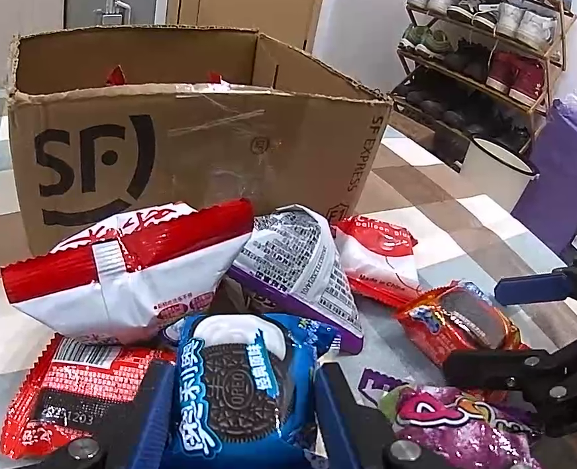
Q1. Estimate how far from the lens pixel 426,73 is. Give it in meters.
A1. Approx. 2.264 meters.

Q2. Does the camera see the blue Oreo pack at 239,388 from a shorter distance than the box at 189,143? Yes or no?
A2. Yes.

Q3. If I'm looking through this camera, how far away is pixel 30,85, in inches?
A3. Approx. 12.0 inches.

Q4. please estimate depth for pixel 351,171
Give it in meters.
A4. Approx. 0.317 meters.

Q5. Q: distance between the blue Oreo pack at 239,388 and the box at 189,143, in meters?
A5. Approx. 0.160 meters.

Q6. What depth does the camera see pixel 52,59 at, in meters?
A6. Approx. 0.307 meters.

